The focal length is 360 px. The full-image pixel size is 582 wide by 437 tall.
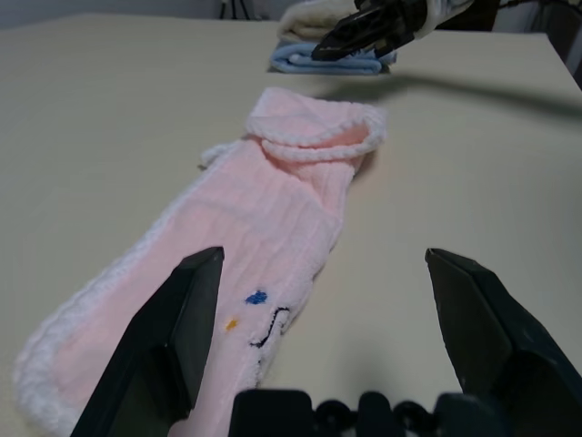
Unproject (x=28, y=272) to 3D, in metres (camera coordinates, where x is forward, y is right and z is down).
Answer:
(0.221, -0.162, 0.031)

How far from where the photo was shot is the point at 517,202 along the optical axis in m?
0.27

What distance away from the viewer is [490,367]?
0.261ft

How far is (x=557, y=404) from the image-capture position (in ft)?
0.21

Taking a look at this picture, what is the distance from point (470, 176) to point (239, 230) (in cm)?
19.9

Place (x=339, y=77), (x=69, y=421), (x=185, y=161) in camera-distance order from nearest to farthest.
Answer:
(x=69, y=421)
(x=185, y=161)
(x=339, y=77)

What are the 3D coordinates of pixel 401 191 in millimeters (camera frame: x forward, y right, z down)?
(281, 86, -24)

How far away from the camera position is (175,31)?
777 millimetres

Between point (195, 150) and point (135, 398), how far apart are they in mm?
299

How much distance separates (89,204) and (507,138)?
0.38 metres

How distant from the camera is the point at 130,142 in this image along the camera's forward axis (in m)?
0.36

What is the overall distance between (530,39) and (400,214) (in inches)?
23.86

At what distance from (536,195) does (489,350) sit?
0.25 m

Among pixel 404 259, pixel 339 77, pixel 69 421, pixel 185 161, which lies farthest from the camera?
pixel 339 77

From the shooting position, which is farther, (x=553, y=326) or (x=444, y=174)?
(x=444, y=174)

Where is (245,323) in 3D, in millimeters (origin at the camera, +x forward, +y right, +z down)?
(168, -21, 47)

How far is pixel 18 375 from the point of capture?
16.8 cm

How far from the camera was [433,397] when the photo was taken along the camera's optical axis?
0.16 meters

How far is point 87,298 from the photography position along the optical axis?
7.52 inches

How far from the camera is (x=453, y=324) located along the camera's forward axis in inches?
3.91

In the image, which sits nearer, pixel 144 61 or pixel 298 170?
pixel 298 170

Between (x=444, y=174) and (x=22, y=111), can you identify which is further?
(x=22, y=111)

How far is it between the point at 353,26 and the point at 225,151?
19.4cm
